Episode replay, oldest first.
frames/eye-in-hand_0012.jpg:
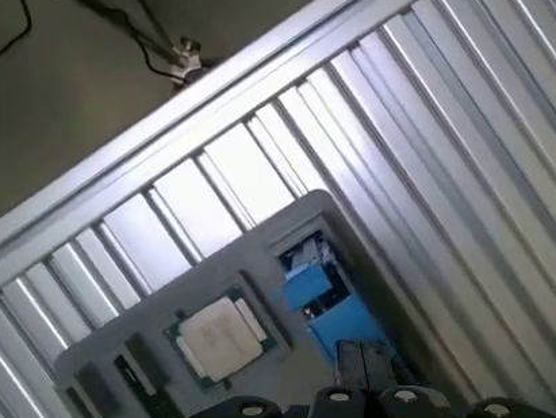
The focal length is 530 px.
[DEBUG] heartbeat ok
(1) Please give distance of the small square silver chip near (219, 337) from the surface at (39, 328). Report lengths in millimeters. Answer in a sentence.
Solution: The straight-line distance between the small square silver chip near (219, 337) and the surface at (39, 328) is 122 mm.
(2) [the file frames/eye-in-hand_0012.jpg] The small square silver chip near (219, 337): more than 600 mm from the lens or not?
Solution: No.
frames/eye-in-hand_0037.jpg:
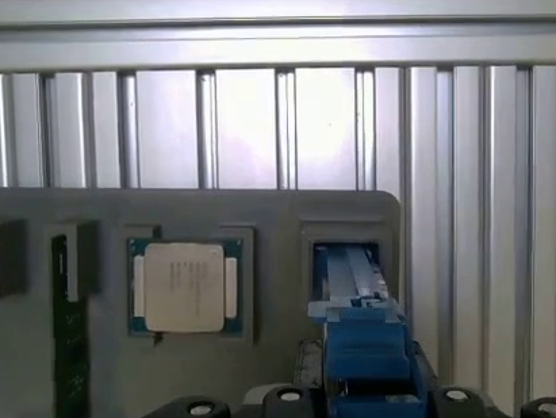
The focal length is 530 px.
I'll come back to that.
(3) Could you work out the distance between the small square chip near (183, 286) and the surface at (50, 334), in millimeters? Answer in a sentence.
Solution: The distance separating the small square chip near (183, 286) and the surface at (50, 334) is roughly 60 mm.
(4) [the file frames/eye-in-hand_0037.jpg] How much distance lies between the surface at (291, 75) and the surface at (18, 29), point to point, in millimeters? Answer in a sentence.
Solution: As the crow flies, the surface at (291, 75) to the surface at (18, 29) is 137 mm.
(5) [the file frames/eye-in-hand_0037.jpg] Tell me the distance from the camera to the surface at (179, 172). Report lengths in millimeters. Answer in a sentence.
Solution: The surface at (179, 172) sits 269 mm from the camera.
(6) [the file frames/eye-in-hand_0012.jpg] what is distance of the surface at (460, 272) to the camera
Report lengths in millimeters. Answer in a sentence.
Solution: The distance from the camera to the surface at (460, 272) is 331 mm.
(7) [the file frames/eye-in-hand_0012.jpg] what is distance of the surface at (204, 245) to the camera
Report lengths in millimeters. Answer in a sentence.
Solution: Measured from the camera, the surface at (204, 245) is 343 mm away.
